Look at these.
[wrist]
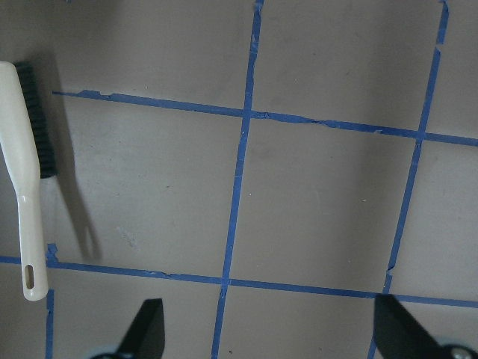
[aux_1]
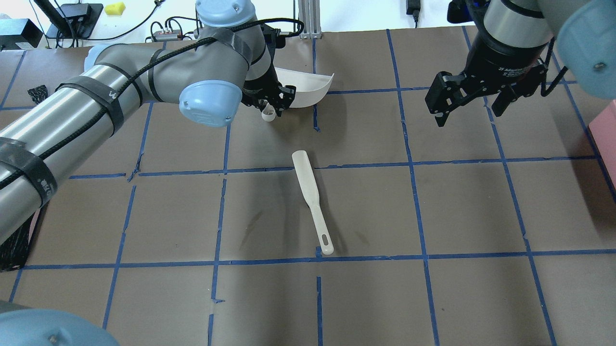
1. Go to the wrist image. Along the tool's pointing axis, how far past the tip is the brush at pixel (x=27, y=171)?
Around 256 millimetres.
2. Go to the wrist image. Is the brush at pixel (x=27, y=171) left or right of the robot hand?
Left.
